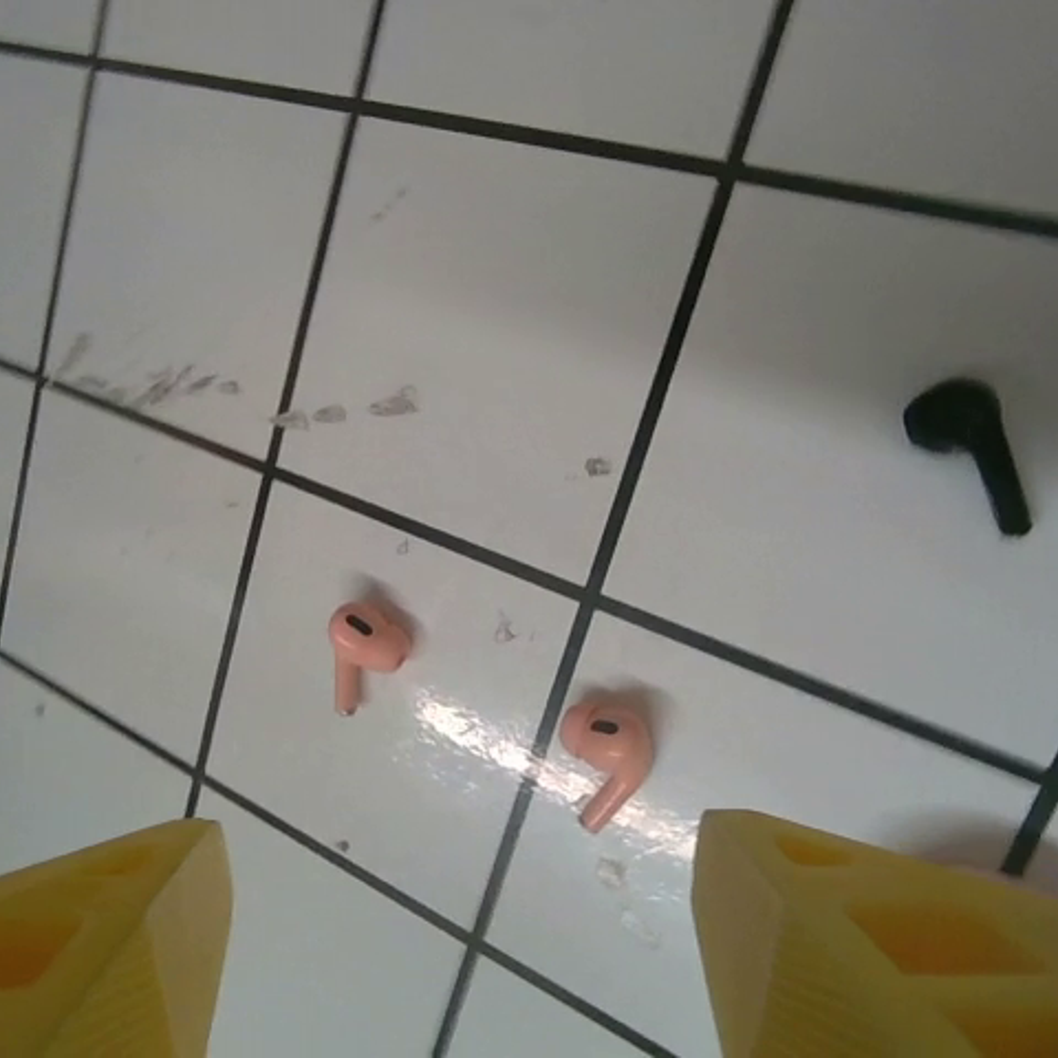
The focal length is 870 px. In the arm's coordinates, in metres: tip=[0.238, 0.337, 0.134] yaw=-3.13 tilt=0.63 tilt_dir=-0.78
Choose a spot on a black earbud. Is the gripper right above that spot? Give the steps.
Black earbud: pixel (970, 439)
Spot straight below the gripper: (697, 670)
Error right in the image ~ 0.054 m
Error up in the image ~ 0.048 m
Image right, in the arm's axes = (cos(yaw), sin(yaw)) = (cos(-3.13), sin(-3.13)) = (-1.000, -0.012)
Image up, in the arm's axes = (-sin(yaw), cos(yaw)) = (0.012, -1.000)
Move = error right * image right + error up * image up = 0.054 * (-1.000, -0.012) + 0.048 * (0.012, -1.000) = (-0.053, -0.049) m
Goal = tip + move = (0.238, 0.337) + (-0.053, -0.049) = (0.185, 0.288) m
Length of the move = sqrt((-0.053)**2 + (-0.049)**2) = 0.072 m
Lined up (within 0.02 m)? 0.072 >= 0.02, so no
